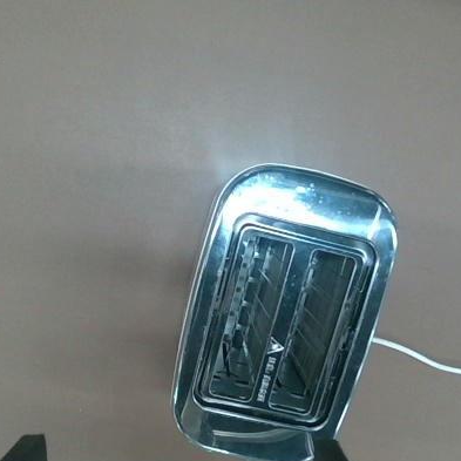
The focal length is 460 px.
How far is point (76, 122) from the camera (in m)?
0.511
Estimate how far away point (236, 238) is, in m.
0.359
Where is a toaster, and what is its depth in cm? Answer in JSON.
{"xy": [287, 323], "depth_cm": 37.2}
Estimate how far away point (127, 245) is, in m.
0.538
